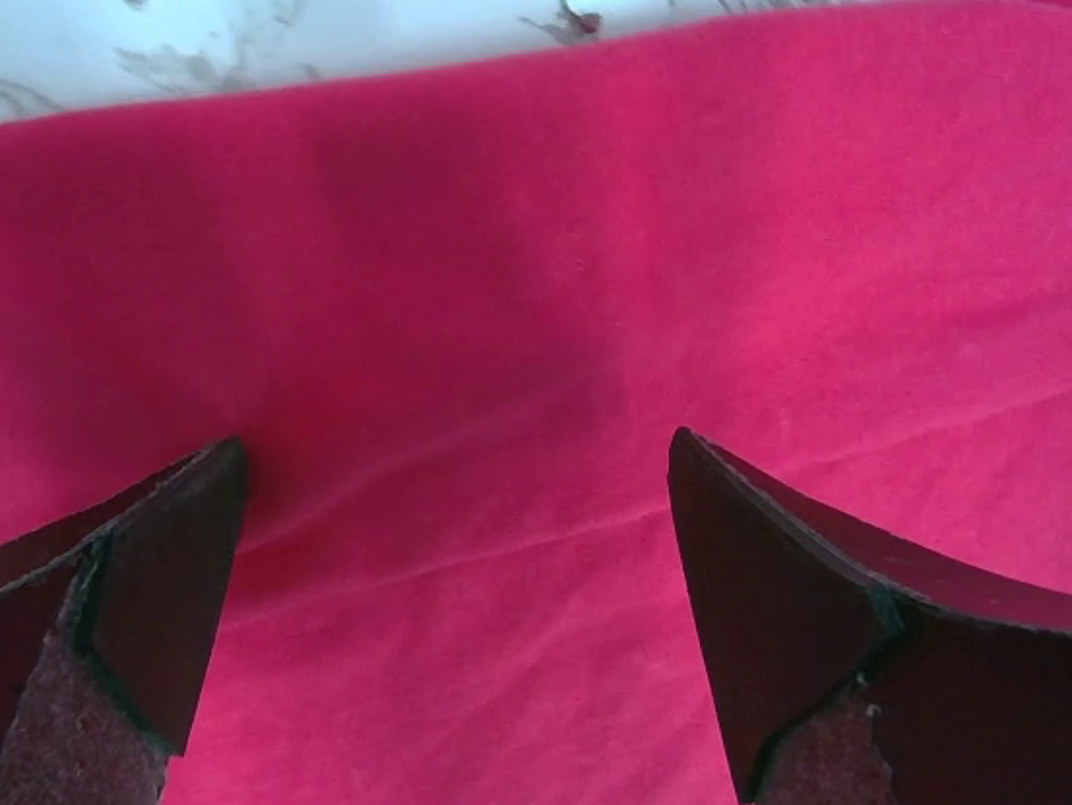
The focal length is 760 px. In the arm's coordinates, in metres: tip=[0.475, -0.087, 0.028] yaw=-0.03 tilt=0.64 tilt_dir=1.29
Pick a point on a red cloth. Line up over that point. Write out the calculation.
Red cloth: pixel (458, 289)
Going straight down, the gripper lands at: (448, 441)
Offset right in the image ≈ 0.002 m
Offset up in the image ≈ 0.032 m
Image right, in the arm's axes = (cos(yaw), sin(yaw)) = (cos(-0.03), sin(-0.03)) = (1.000, -0.030)
Image up, in the arm's axes = (-sin(yaw), cos(yaw)) = (0.030, 1.000)
Move = offset right × image right + offset up × image up = 0.002 × (1.000, -0.030) + 0.032 × (0.030, 1.000) = (0.003, 0.032) m
New position = tip + move = (0.475, -0.087) + (0.003, 0.032) = (0.478, -0.055) m
Distance to move = √(0.003² + 0.032²) = 0.032 m
Lined up before the move (within 0.02 m)? 0.032 ≥ 0.02, so no
